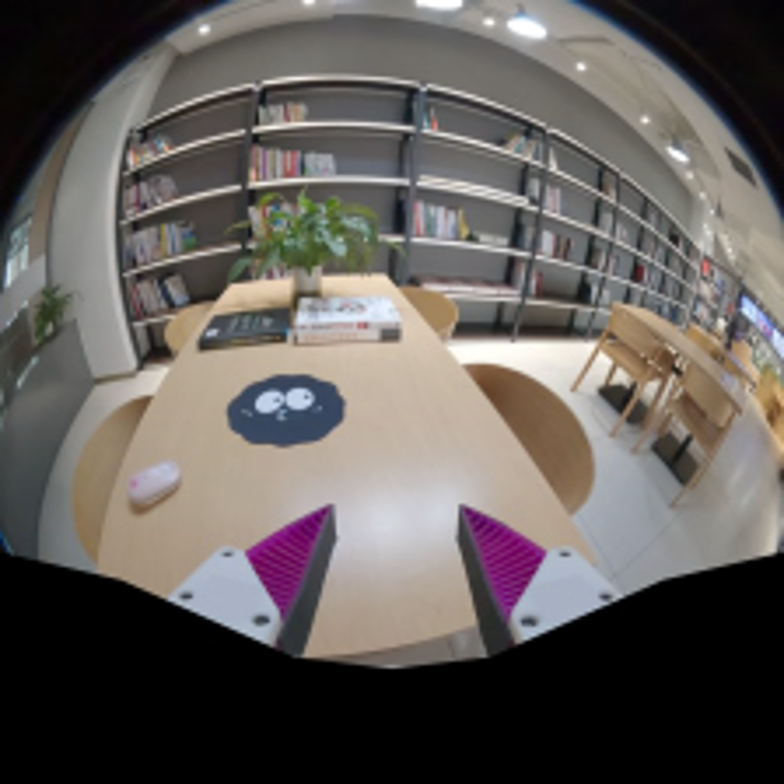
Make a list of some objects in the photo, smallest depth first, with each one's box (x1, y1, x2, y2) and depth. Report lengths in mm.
pink computer mouse: [130, 462, 182, 508], 329 mm
black mouse pad: [228, 374, 346, 448], 517 mm
wooden chair: [466, 364, 595, 514], 641 mm
white book: [294, 329, 402, 346], 725 mm
black book: [200, 308, 290, 350], 727 mm
green potted plant: [228, 189, 402, 301], 761 mm
white book: [294, 298, 402, 332], 767 mm
wooden chair: [164, 301, 214, 354], 915 mm
wooden chair: [399, 287, 458, 343], 1153 mm
white book: [164, 273, 189, 308], 1812 mm
wooden chair: [570, 304, 676, 438], 1818 mm

